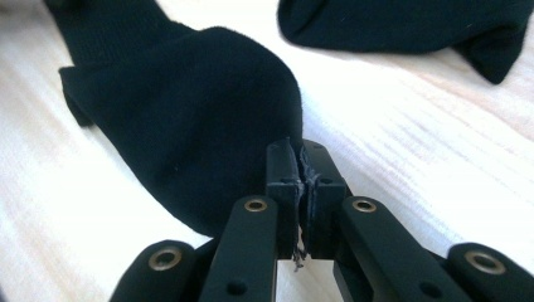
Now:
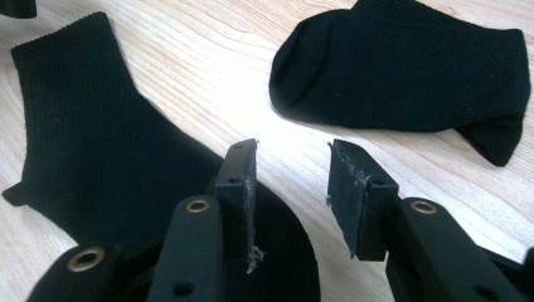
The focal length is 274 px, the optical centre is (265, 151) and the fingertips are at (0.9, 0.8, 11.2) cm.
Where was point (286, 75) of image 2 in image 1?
[293, 3]
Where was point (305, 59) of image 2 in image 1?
out of view
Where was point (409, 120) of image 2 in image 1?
[410, 41]
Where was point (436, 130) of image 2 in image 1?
[435, 49]
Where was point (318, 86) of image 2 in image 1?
[324, 12]
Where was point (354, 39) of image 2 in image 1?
out of view
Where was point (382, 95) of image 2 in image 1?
[385, 19]
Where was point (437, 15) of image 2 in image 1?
out of view
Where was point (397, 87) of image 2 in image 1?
[400, 11]
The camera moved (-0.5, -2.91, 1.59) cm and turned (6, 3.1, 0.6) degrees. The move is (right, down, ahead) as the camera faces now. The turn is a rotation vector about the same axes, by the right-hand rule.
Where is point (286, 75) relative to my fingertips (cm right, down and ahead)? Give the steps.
In image 1: (293, 3)
Lens distortion: small
With the camera's turn undone = (293, 3) rotated by (-6, -3.1, -0.6) degrees = (276, 38)
Shift in y = 38 - 75 = -37 px
Pixels from centre = 38 - 151 = -113 px
Depth = (focal length * move down - pixels from centre * move ahead) / shift = (274 * (-2.91) - (-113) * 1.59) / (-37) = (-797.34 - (-179.67)) / (-37) = -617.67 / (-37) = 16.7 cm
Right of the camera = (x - centre x) * depth / focal length = (286 - 265) * 16.7 / 274 = 1.3 cm
Down from the camera = (y - centre y) * depth / focal length = (75 - 151) * 16.7 / 274 = -4.6 cm
From the fingertips = (right, down, depth) - fingertips = (1.3, -4.6, 16.7) - (0.9, 0.8, 11.2) = (0.4, -5.4, 5.5) cm
Is that point where the fingertips would close? no
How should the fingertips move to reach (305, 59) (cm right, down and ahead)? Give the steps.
In image 1: out of view, so can't triangulate
Estimated depth ~ 16.8 cm
Right of the camera = (x - centre x) * depth / focal length = (305 - 265) * 16.8 / 274 = 2.5 cm
Down from the camera = (y - centre y) * depth / focal length = (59 - 151) * 16.8 / 274 = -5.6 cm
From the fingertips = (right, down, depth) - fingertips = (2.5, -5.6, 16.8) - (0.9, 0.8, 11.2) = (1.6, -6.4, 5.6) cm
Is that point where the fingertips would close? no
